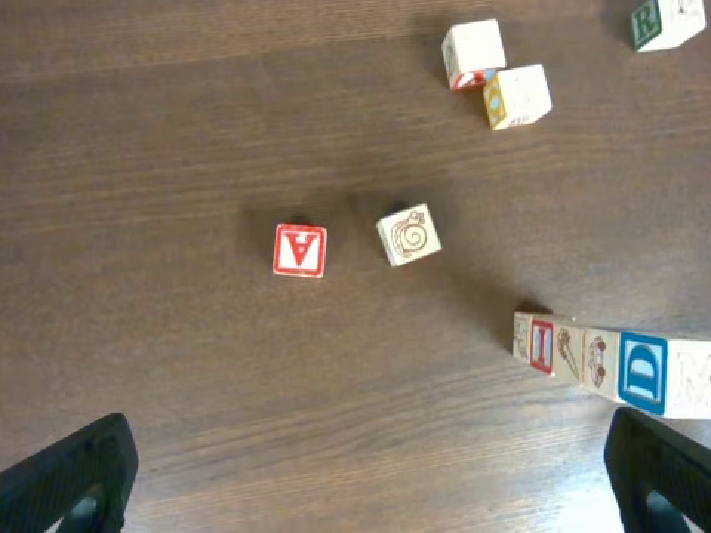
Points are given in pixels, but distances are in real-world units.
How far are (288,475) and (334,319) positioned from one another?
107 millimetres

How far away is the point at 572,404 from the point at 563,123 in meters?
0.197

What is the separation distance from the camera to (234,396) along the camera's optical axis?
12.44 inches

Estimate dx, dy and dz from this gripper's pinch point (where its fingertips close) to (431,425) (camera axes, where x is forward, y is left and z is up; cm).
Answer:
(22.6, -4.9, -7.3)

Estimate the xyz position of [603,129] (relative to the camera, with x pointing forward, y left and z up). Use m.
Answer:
(0.333, -0.177, 0.097)

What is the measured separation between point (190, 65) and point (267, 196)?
10.1cm

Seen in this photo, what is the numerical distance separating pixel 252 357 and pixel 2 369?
15.7cm

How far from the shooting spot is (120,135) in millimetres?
319

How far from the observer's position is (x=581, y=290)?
1.079 ft

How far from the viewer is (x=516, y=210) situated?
0.329m

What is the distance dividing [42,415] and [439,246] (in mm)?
273

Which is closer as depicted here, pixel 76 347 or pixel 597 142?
pixel 76 347

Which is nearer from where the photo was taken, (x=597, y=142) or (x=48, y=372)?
(x=48, y=372)

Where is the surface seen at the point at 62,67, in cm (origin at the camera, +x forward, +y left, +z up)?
(31.9, 19.1, 13.0)

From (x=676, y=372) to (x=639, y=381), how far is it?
0.70 inches

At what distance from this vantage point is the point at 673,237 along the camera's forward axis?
33.3 cm

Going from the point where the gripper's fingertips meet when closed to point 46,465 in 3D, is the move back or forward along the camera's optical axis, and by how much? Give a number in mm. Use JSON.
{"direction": "back", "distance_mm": 23}

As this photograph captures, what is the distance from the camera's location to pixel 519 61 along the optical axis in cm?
33.2

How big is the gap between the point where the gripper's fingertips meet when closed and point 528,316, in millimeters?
233

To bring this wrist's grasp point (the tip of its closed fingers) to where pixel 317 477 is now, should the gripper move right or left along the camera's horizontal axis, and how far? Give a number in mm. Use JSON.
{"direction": "left", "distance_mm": 27}

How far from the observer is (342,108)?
326mm

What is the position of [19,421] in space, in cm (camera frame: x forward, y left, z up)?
(30.9, 21.2, -9.8)

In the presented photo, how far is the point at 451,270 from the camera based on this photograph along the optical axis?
1.067 ft

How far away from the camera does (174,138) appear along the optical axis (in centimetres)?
32.0
